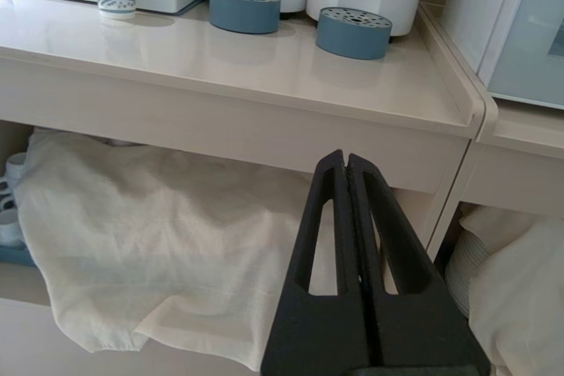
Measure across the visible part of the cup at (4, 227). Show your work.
Actual size ≈ 7.4 cm
Endpoints: (0, 211), (9, 247)
Apparent size = sqrt((9 - 0)^2 + (247 - 211)^2) = 37 px
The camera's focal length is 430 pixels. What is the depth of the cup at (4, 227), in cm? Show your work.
Depth = focal length * actual size / apparent size = 430 * 7.4 / 37 = 86.0 cm
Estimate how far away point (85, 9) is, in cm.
69.1
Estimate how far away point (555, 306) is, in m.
0.77
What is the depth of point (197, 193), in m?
0.79
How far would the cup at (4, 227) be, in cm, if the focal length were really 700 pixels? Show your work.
Depth = focal length * actual size / apparent size = 700 * 7.4 / 37 = 140.0 cm
